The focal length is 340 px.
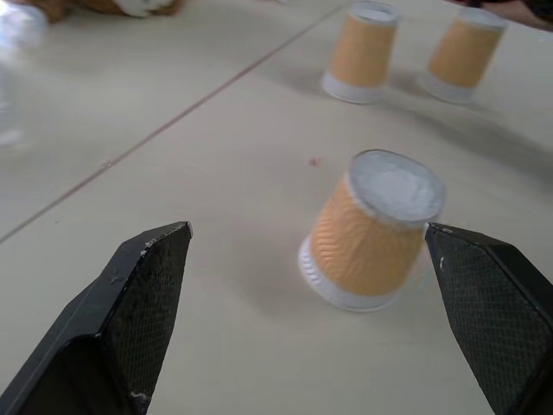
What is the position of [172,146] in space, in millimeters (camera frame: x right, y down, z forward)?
(-93, -55, 302)

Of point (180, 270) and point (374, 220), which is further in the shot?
point (374, 220)

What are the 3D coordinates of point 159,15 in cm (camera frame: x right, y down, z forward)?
(-16.4, -27.0, 46.9)

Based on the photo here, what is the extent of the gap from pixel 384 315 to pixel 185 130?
0.233m

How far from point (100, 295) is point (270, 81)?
37.0 centimetres

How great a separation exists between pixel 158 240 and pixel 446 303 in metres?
0.076

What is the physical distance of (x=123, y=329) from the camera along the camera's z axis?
0.061 metres

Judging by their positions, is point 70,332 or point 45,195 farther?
point 45,195

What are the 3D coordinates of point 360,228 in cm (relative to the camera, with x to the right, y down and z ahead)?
(4.4, 1.1, 18.1)

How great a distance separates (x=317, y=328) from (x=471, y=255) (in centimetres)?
15.2

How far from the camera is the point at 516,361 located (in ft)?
0.209

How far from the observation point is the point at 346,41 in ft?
1.146

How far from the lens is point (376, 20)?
33.0cm

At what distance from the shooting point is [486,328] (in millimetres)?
73

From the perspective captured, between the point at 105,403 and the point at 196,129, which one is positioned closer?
the point at 105,403

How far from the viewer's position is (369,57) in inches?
13.69

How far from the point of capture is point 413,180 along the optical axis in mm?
188

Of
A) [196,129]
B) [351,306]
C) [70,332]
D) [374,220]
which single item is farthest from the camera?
[196,129]

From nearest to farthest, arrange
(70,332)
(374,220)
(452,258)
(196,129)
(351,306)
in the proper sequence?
(70,332) → (452,258) → (374,220) → (351,306) → (196,129)

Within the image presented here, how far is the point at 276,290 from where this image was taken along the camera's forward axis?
0.228m

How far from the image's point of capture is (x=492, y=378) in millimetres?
70

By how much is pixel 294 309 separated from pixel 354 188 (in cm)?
9.2
